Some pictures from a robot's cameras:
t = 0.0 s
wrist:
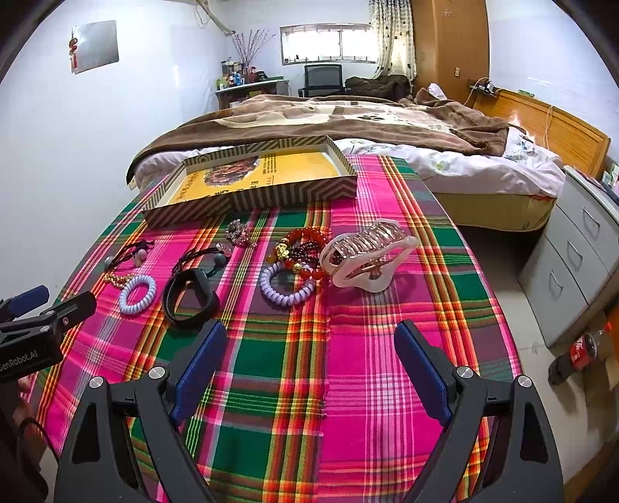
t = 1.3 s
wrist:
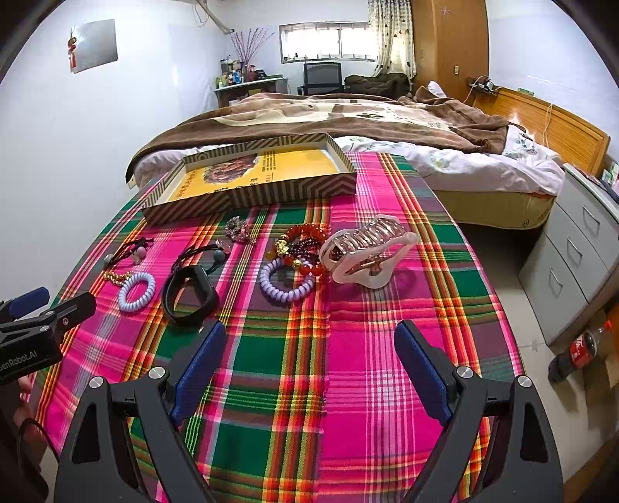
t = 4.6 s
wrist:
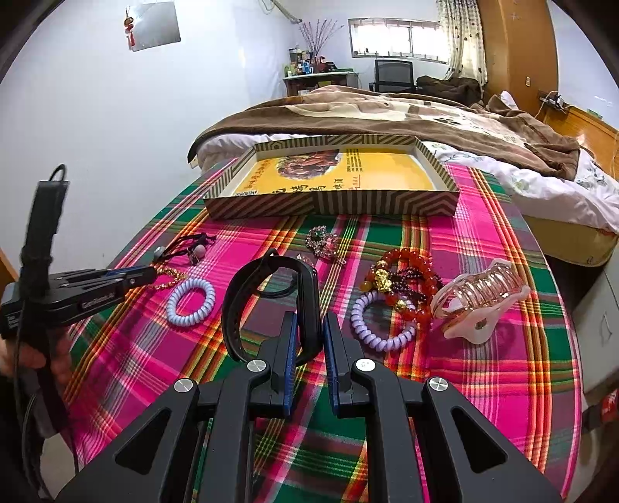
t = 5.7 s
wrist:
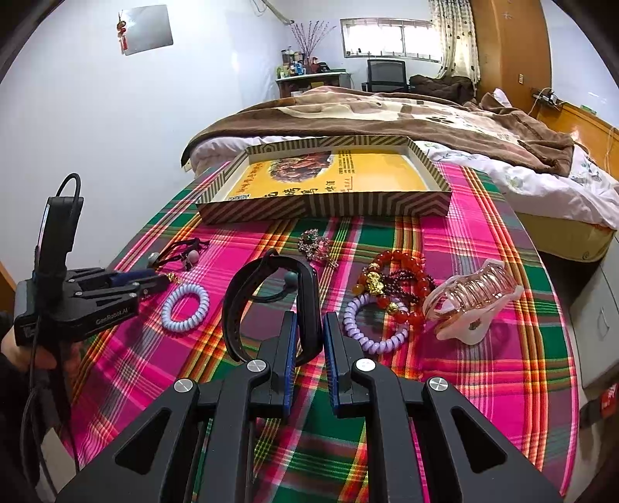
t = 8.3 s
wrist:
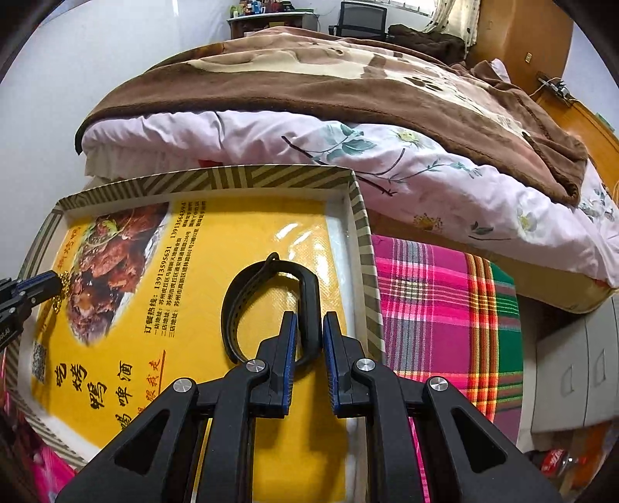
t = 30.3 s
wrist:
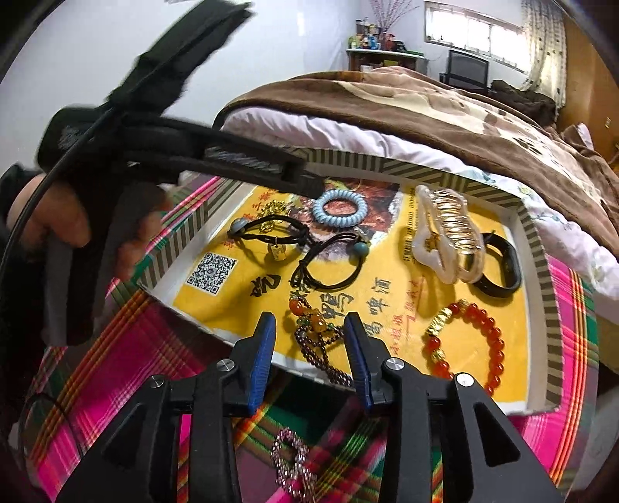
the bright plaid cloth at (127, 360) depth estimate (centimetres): 14.7
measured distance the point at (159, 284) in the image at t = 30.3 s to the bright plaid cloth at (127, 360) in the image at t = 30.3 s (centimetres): 7.6
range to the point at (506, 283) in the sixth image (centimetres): 15.7
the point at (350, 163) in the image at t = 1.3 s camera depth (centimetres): 33.0
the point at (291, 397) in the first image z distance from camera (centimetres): 14.5
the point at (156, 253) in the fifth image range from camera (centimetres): 15.6
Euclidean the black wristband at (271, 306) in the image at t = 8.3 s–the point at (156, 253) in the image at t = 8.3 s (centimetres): 10.0
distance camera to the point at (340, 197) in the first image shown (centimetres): 32.7
